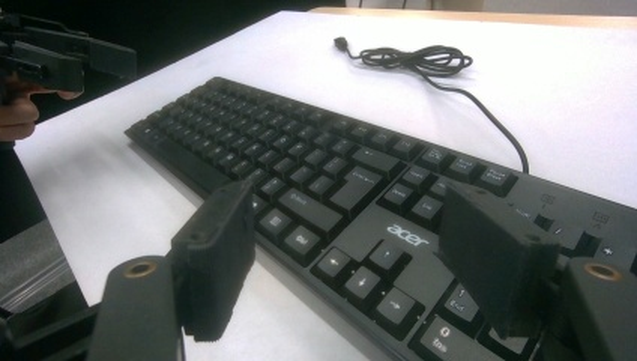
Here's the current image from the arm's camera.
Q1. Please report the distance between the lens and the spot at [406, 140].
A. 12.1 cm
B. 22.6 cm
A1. B.

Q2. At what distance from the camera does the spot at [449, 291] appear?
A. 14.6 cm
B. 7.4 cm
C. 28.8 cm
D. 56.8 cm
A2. A.

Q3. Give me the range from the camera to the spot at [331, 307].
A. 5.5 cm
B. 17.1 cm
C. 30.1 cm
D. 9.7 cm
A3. B.

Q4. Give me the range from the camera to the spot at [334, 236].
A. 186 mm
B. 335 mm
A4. A.

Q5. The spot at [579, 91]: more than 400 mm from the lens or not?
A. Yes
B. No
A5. B.

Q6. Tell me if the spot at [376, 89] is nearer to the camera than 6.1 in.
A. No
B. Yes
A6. A.

